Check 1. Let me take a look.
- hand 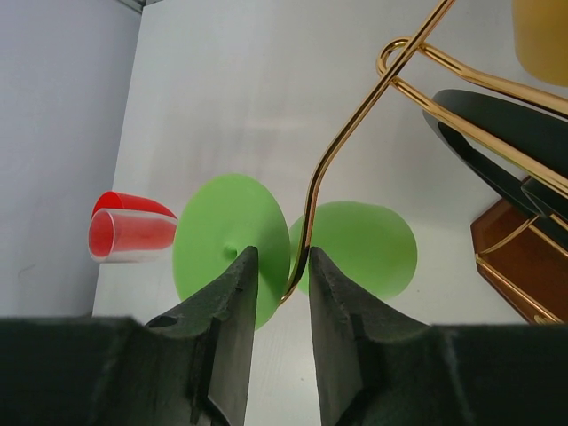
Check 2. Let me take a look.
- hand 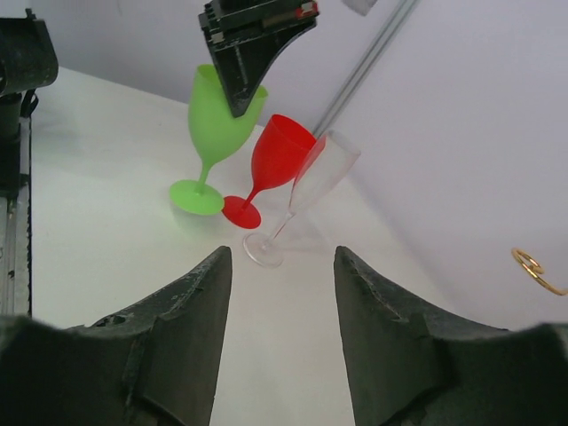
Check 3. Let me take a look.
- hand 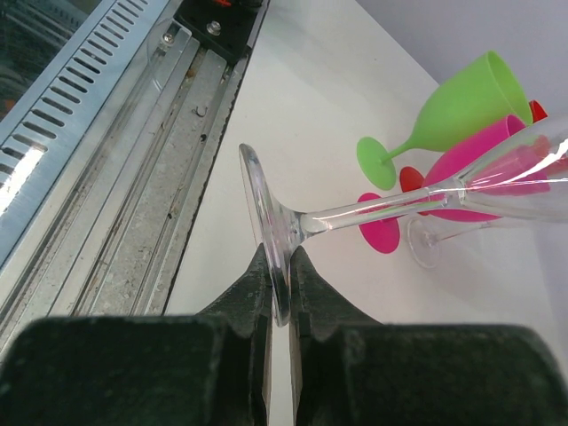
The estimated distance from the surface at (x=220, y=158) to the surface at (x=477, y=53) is sixty-seven centimetres.
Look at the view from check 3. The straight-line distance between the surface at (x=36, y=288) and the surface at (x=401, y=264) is thirty-five centimetres.
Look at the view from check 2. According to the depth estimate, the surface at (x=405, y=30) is eighty-seven centimetres from the camera.
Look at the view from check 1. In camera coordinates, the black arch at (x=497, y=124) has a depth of ten centimetres.
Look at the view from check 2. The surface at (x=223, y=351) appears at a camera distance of thirty-eight centimetres.
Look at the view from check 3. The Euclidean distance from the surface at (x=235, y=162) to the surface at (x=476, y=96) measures twenty-three centimetres.
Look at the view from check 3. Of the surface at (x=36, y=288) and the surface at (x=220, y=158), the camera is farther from the surface at (x=220, y=158).
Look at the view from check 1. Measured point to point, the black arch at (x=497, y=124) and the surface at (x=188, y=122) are fifty-eight centimetres apart.
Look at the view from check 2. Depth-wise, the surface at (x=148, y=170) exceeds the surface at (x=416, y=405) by forty-six centimetres.
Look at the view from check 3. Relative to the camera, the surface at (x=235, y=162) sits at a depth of thirty-one centimetres.
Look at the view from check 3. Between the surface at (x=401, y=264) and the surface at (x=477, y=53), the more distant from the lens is the surface at (x=477, y=53).
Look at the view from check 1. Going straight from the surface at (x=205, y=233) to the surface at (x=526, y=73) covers thirty-three centimetres.
